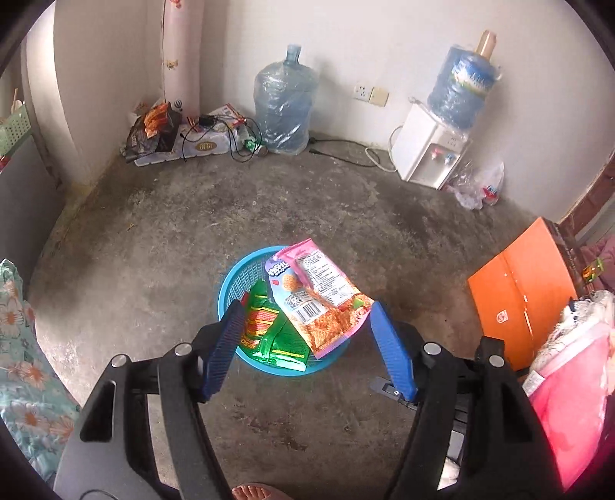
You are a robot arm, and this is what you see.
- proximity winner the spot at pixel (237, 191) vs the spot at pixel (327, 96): The spot at pixel (237, 191)
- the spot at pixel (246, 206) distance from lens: 0.81 meters
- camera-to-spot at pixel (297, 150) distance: 1.04 meters
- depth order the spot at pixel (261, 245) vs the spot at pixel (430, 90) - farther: The spot at pixel (430, 90)
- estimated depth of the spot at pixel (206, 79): 0.90 meters
